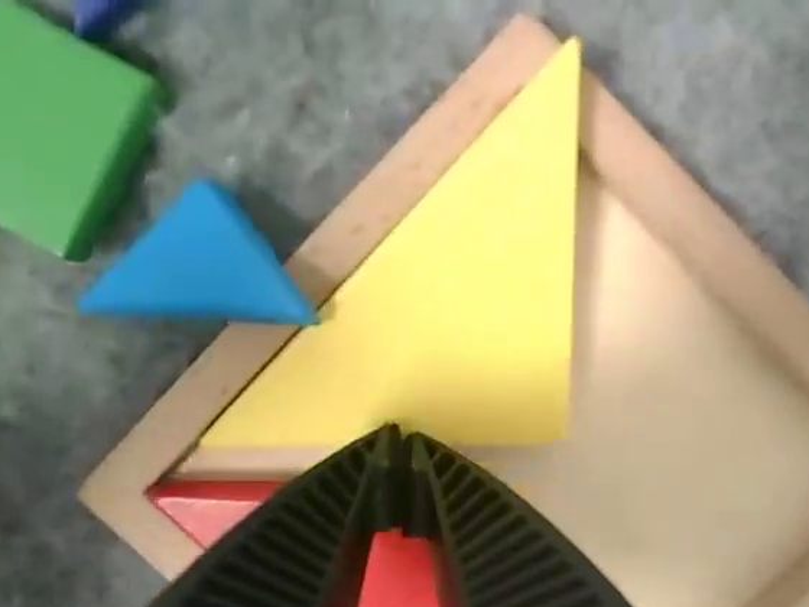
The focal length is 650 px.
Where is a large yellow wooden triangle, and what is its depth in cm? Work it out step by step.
Pixel: (465, 320)
Edge pixels: (383, 241), (568, 412)
Apparent span = sqrt((568 - 383)^2 + (412 - 241)^2) = 252 px
Actual span: about 4.5 cm
Depth = focal length * actual span / apparent span = 650 * 4.5 / 252 = 11.6 cm
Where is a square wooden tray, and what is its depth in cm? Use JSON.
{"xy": [727, 311], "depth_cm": 12.2}
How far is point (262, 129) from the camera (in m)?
0.119
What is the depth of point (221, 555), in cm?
8.8
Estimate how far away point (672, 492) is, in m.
0.128
